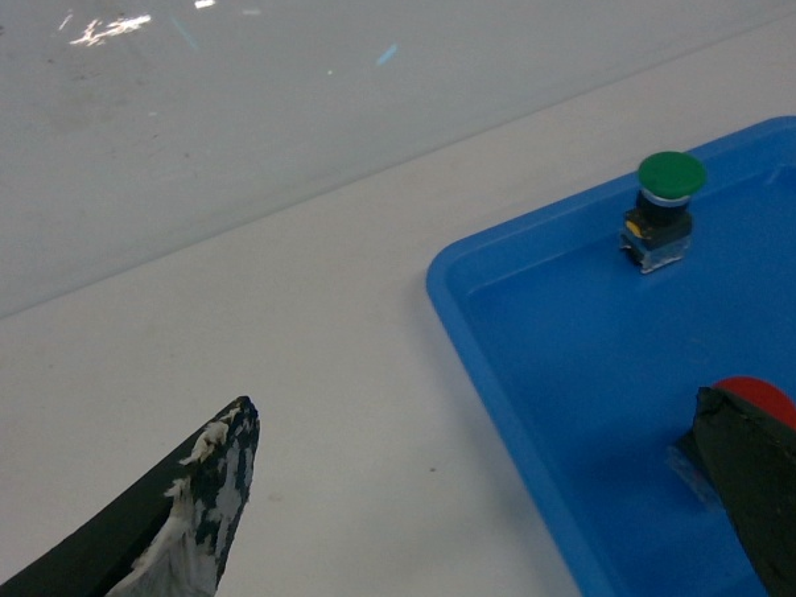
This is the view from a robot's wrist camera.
Q1. Tell me whether the green button needs to go down or up in the image to reach the shallow blue tray at x=588, y=353.
A1. down

Q2. For the gripper to distance itself from the green button, does it need to move left or right?
A2. left

Q3. Which side of the jaws is the shallow blue tray at x=588, y=353 on in the picture, left or right?
A3. right

